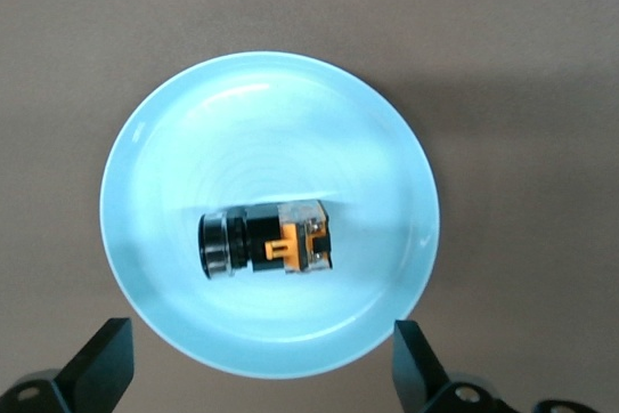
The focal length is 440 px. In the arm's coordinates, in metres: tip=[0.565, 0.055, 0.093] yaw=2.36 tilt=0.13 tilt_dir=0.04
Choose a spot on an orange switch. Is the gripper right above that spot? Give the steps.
Orange switch: pixel (265, 241)
Spot straight below the gripper: (281, 276)
Error right in the image ≈ -0.008 m
Error up in the image ≈ 0.021 m
Image right, in the arm's axes = (cos(yaw), sin(yaw)) = (cos(2.36), sin(2.36)) = (-0.710, 0.704)
Image up, in the arm's axes = (-sin(yaw), cos(yaw)) = (-0.704, -0.710)
Move = error right * image right + error up * image up = -0.008 * (-0.710, 0.704) + 0.021 * (-0.704, -0.710) = (-0.009, -0.021) m
New position = tip + move = (0.565, 0.055) + (-0.009, -0.021) = (0.556, 0.034) m
Length of the move = sqrt((-0.009)^2 + (-0.021)^2) = 0.023 m
Lined up (within 0.02 m)? 0.023 >= 0.02, so no
